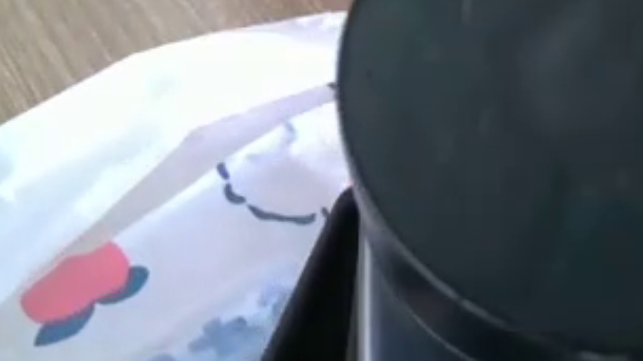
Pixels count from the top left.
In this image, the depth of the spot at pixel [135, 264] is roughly 19.8 centimetres.
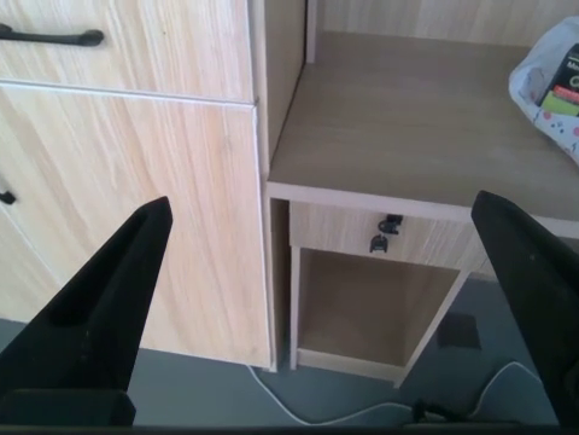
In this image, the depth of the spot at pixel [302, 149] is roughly 57.6 centimetres.
